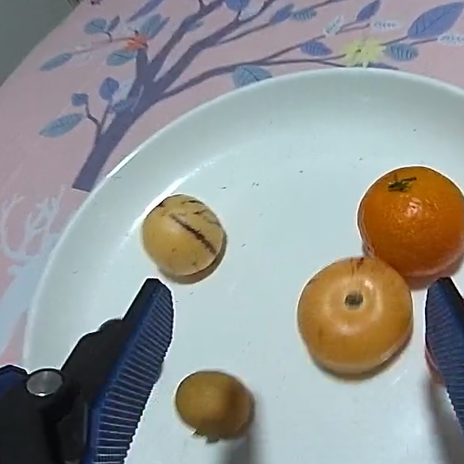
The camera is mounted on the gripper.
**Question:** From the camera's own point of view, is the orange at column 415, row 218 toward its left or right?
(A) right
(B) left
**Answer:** (A)

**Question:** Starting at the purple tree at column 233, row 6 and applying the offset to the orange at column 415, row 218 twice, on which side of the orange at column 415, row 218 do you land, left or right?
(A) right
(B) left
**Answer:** (A)

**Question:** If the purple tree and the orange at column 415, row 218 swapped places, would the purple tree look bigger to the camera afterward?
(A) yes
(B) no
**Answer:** (A)

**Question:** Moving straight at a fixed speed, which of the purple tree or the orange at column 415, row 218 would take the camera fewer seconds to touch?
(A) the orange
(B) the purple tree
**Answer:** (A)

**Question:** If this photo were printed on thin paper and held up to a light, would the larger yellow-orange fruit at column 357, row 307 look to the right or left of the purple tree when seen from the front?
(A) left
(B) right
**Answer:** (B)

